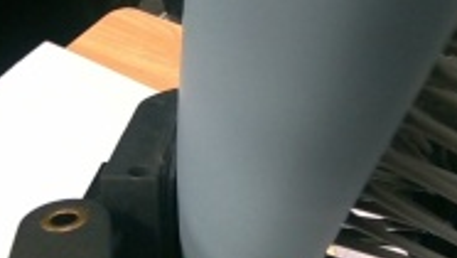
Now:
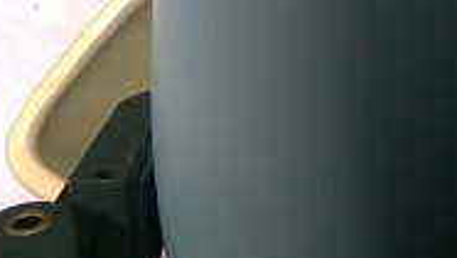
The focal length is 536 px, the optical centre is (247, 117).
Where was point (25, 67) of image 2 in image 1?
hidden
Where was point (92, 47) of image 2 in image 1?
hidden
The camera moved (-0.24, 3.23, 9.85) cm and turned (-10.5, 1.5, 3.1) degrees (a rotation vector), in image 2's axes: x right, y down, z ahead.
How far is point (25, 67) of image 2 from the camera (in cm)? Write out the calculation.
Same point in image 1: hidden, so can't triangulate
Estimated depth ≈ 29.3 cm
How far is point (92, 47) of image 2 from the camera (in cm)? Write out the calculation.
Same point in image 1: hidden, so can't triangulate
Estimated depth ≈ 15.1 cm
